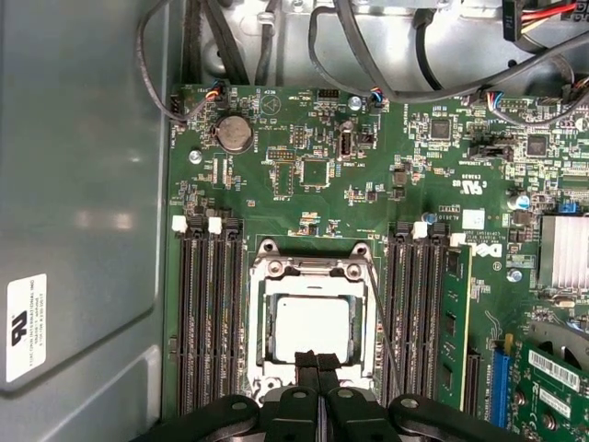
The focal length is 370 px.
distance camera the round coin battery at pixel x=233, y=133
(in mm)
212 mm from the camera.
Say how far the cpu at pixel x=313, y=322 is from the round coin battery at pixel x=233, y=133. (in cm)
I get 11.9 cm.
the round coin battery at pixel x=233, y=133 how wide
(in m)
Looks like 0.020 m.
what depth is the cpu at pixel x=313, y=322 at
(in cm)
That's 21.2 cm.
